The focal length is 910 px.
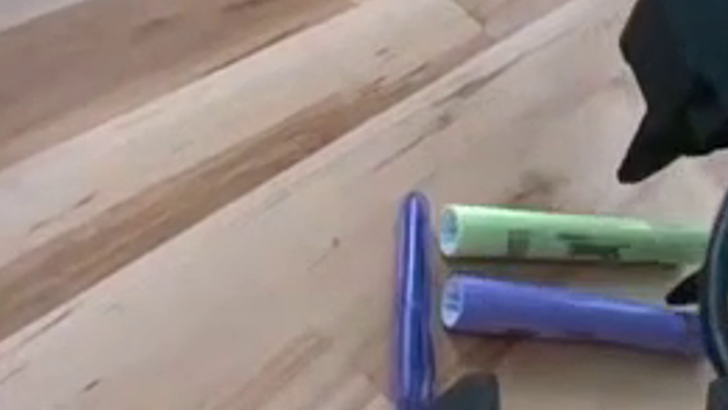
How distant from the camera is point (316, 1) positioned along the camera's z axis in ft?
1.246

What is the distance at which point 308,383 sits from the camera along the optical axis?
0.284 meters

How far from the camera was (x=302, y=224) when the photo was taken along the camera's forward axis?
0.316 m

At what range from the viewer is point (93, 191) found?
0.974 ft

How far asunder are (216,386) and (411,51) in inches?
6.80

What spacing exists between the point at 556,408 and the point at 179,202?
0.472 feet

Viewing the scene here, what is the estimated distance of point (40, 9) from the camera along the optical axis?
0.328 m

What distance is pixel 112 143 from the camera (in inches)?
12.16

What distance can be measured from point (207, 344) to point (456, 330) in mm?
82

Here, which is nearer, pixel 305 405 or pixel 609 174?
pixel 305 405

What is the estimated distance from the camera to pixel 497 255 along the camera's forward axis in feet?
1.076

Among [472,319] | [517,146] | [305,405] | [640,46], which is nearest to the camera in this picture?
[640,46]

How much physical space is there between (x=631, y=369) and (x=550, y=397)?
4.1 cm

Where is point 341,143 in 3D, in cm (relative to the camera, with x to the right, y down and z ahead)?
(-0.7, -2.2, 34.3)

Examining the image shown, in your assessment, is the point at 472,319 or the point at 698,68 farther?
the point at 472,319

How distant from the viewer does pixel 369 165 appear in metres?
0.342

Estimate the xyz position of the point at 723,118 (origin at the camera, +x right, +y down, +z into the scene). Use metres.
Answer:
(0.093, -0.023, 0.224)

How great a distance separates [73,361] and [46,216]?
0.154ft

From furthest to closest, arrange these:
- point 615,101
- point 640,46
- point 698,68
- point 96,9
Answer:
point 615,101, point 96,9, point 640,46, point 698,68

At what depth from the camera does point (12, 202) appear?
0.286 m

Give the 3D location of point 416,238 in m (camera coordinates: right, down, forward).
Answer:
(0.020, 0.012, 0.321)

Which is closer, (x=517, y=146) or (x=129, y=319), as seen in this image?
(x=129, y=319)

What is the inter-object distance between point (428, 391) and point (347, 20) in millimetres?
163
